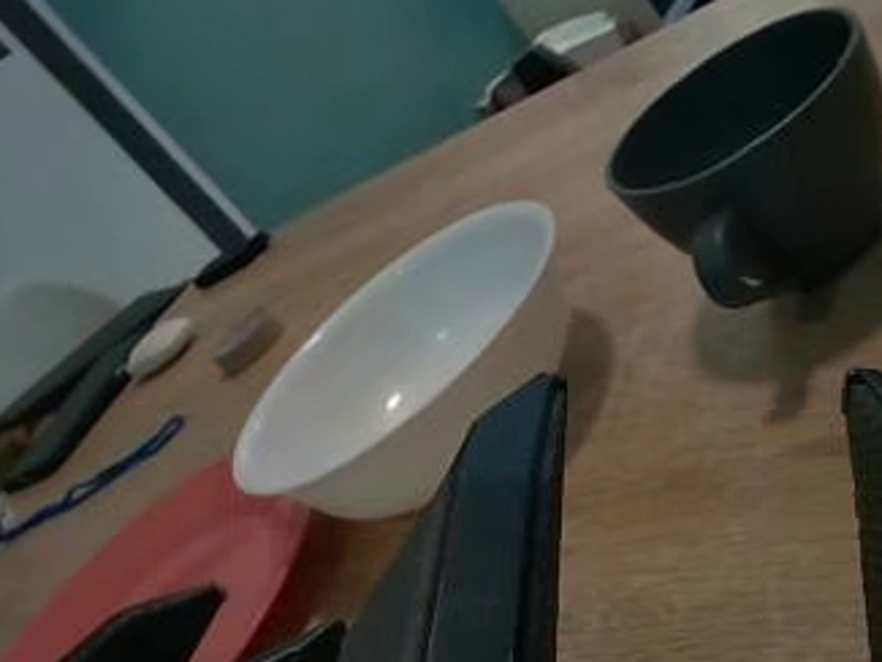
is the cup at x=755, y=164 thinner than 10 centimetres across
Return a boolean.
True
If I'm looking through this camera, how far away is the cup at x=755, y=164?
Around 317 millimetres.
